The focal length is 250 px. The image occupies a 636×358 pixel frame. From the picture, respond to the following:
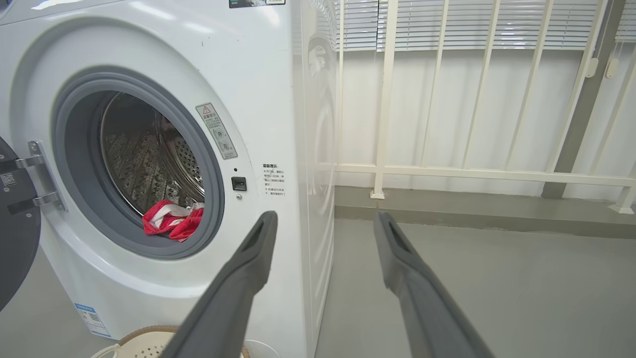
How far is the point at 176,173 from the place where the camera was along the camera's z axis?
0.831 meters

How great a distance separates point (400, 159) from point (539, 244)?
2.406 feet

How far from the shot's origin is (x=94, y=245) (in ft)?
1.675

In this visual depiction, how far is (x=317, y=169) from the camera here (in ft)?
1.586

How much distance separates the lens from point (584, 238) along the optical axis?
1.054 m

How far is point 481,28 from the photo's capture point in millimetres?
1035

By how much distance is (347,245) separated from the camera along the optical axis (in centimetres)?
106.3

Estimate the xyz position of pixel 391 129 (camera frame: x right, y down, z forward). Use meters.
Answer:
(0.399, -0.370, 1.296)

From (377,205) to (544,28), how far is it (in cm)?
100.3

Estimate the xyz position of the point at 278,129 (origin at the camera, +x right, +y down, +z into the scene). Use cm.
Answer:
(-5.1, -9.2, 32.2)

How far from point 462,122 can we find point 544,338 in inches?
38.06

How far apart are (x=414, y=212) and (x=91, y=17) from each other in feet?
4.040

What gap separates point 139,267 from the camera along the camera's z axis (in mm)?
511

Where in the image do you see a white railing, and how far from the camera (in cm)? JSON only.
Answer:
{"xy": [382, 124], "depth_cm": 119.7}

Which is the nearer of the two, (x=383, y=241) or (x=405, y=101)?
(x=383, y=241)

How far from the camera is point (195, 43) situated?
0.980 feet

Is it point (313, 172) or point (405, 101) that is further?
point (405, 101)

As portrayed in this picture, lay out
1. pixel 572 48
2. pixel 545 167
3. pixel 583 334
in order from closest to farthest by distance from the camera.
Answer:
pixel 583 334, pixel 572 48, pixel 545 167
